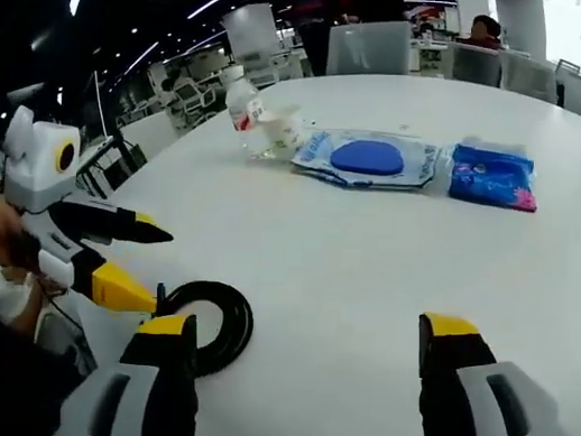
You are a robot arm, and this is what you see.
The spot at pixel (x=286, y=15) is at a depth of 259 centimetres.
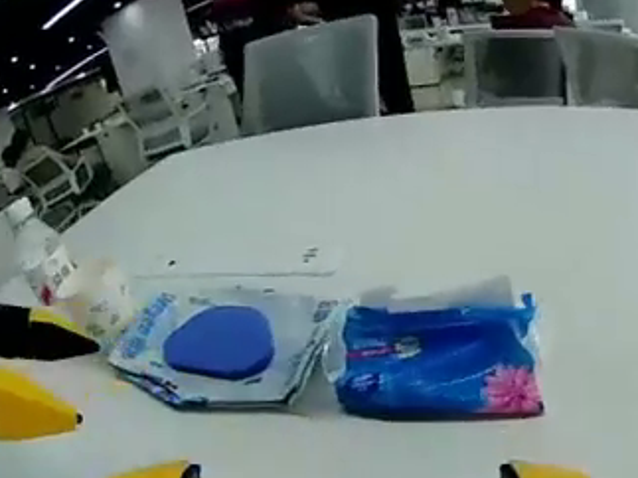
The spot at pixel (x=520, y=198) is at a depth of 46 centimetres.
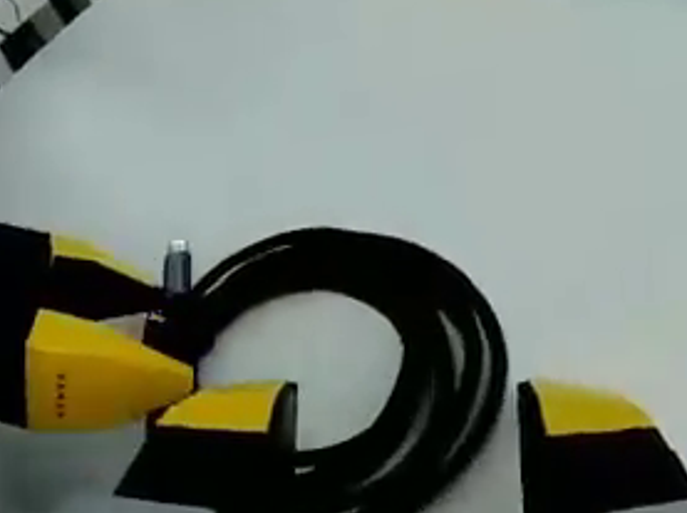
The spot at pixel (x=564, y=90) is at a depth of 19 centimetres.
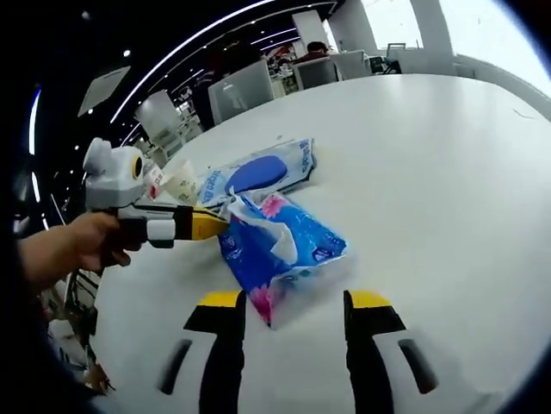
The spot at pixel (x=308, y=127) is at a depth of 39 centimetres.
